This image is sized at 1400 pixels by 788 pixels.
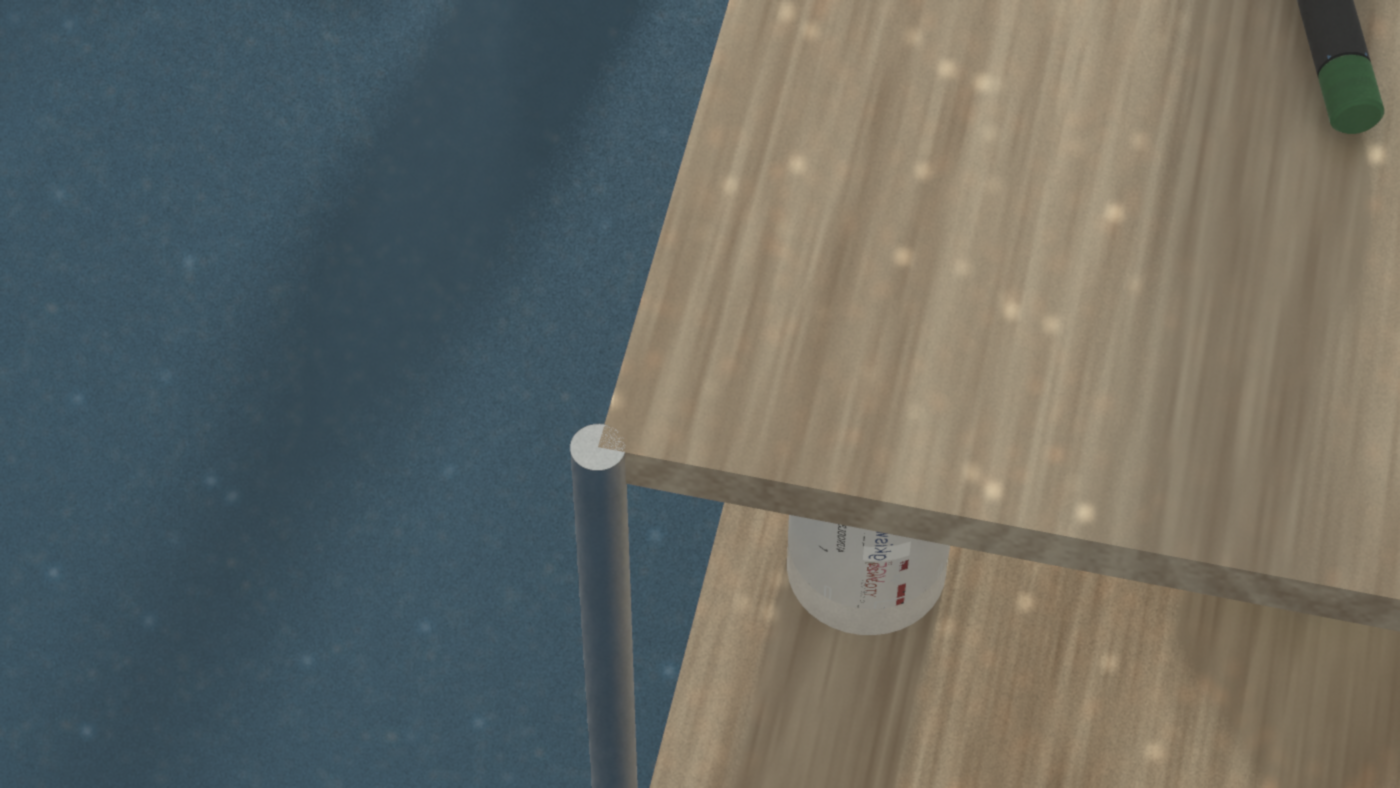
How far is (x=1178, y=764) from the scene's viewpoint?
0.831 meters

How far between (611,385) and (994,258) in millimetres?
549

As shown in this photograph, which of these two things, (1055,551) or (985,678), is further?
(985,678)

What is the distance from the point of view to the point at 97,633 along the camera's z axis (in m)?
1.126

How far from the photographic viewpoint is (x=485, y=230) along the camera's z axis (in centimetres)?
123.5

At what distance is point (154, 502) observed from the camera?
1.159 m

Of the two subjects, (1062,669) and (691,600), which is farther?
(691,600)

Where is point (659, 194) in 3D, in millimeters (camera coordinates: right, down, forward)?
(-17, -84, 1246)

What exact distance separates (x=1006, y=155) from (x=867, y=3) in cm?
5.5

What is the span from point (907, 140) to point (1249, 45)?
8.5cm

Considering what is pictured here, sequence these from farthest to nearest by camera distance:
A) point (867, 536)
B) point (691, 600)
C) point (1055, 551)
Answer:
point (691, 600), point (867, 536), point (1055, 551)

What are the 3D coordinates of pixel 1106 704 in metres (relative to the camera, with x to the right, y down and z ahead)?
(0.115, 0.088, 0.842)

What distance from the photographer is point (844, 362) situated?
636 mm

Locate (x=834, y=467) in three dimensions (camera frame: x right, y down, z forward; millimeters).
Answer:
(28, 15, 620)

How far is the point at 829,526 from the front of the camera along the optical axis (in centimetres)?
81.4

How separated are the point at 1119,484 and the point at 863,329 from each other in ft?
0.215

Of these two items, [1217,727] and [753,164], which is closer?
[753,164]

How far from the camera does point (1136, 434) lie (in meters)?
0.625

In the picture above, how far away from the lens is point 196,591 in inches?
44.74

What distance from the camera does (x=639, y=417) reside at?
62.7cm

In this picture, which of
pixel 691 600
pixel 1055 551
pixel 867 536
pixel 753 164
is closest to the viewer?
pixel 1055 551

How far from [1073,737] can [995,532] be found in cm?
23.5

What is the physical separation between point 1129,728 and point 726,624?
0.119m
